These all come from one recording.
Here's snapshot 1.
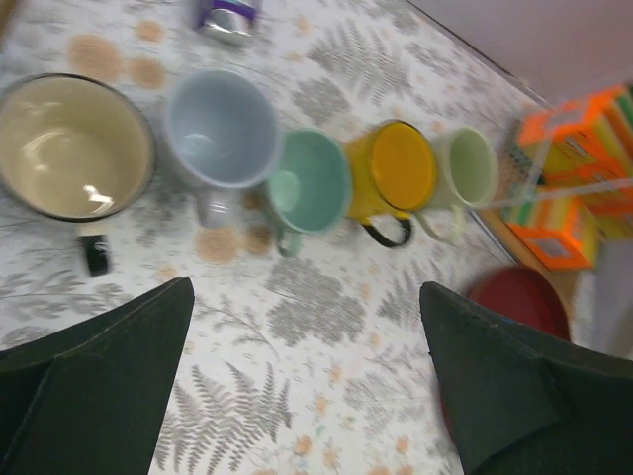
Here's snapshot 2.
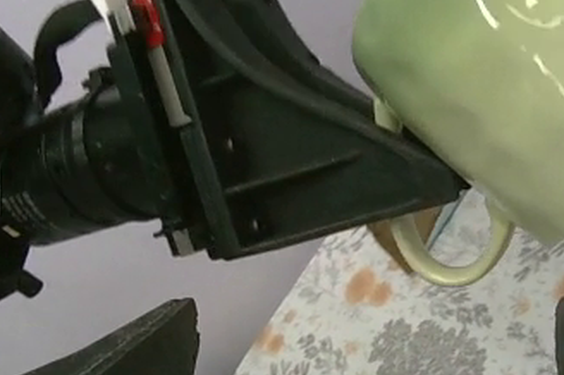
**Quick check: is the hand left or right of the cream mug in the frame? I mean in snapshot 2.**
left

